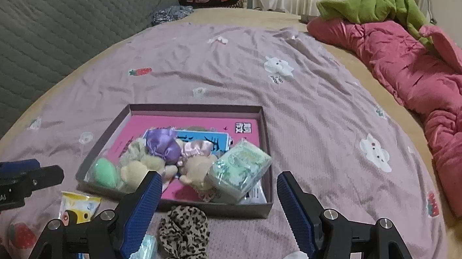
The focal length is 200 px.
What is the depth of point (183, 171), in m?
0.287
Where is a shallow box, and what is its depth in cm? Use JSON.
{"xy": [265, 139], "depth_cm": 33.9}
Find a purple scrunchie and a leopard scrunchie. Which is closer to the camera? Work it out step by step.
Purple scrunchie: at (161, 147), depth ≈ 27.1 cm
Leopard scrunchie: at (185, 247), depth ≈ 20.2 cm
Comparison: 20.2 < 27.1
Answer: leopard scrunchie
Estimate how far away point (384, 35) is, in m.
0.602
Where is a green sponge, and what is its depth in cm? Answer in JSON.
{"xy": [104, 174], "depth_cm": 26.0}
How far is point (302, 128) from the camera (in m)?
0.380
